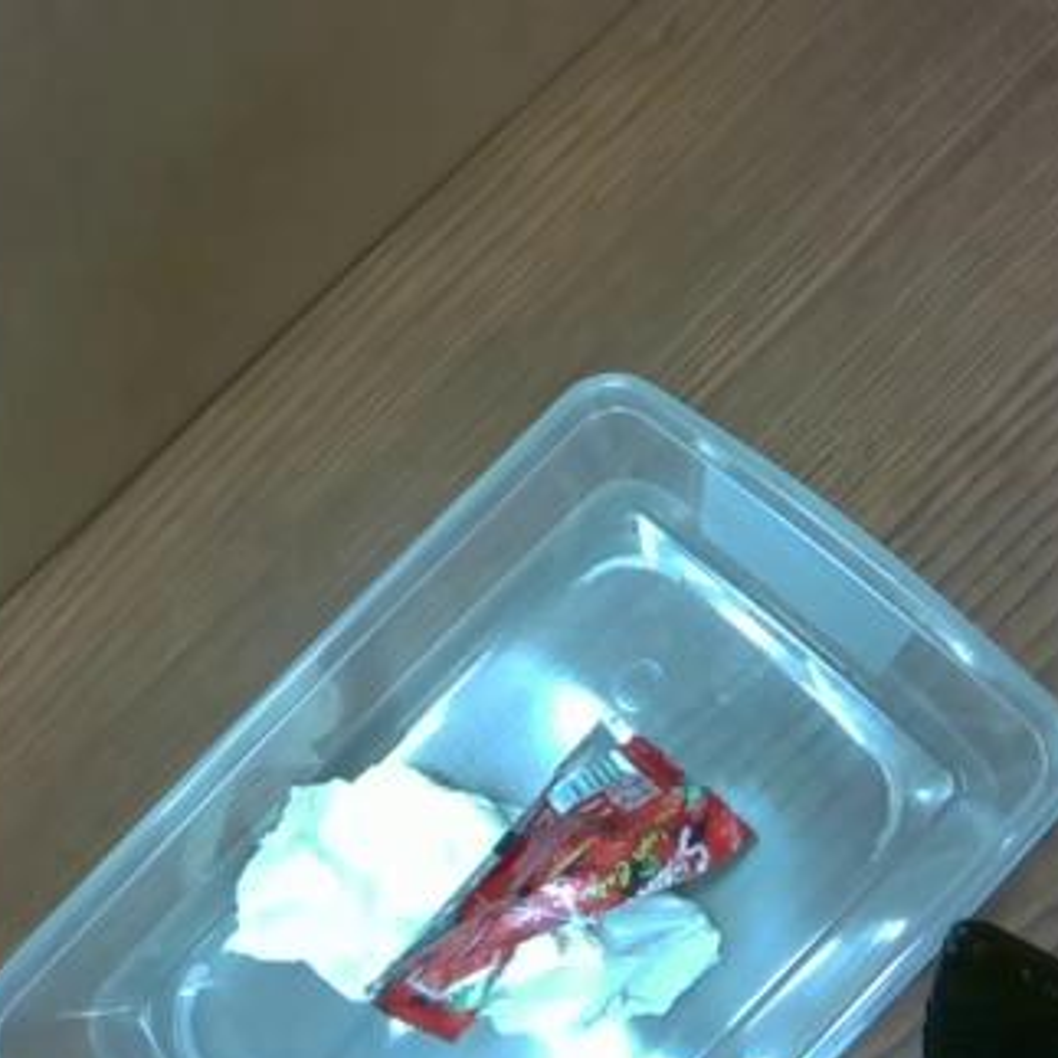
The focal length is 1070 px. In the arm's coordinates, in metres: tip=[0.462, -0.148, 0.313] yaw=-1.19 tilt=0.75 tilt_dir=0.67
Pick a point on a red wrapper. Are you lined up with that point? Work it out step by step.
Red wrapper: pixel (623, 833)
Going straight down, the gripper lands at: (632, 917)
Error right in the image ≈ -0.001 m
Error up in the image ≈ 0.029 m
Image right, in the arm's axes = (cos(yaw), sin(yaw)) = (cos(-1.19), sin(-1.19)) = (0.372, -0.928)
Image up, in the arm's axes = (-sin(yaw), cos(yaw)) = (0.928, 0.372)
Move = error right * image right + error up * image up = -0.001 * (0.372, -0.928) + 0.029 * (0.928, 0.372) = (0.027, 0.012) m
Target = tip + move = (0.462, -0.148) + (0.027, 0.012) = (0.489, -0.136) m
Distance to move = sqrt(0.027^2 + 0.012^2) = 0.030 m
Lined up (within 0.02 m)? 0.030 >= 0.02, so no
